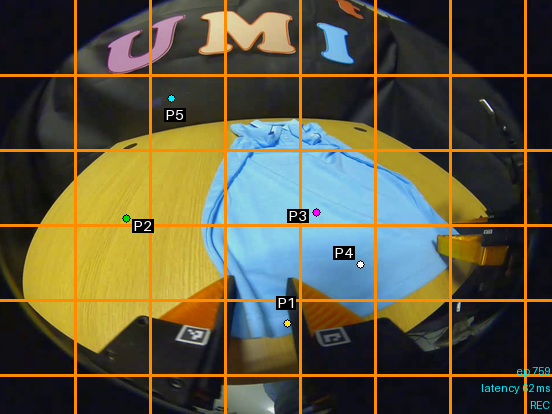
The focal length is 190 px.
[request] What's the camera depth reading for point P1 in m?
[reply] 0.12 m
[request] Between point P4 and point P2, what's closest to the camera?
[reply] point P4
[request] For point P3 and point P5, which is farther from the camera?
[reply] point P5
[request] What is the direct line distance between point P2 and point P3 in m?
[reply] 0.26 m
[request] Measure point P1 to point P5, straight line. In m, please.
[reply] 0.74 m
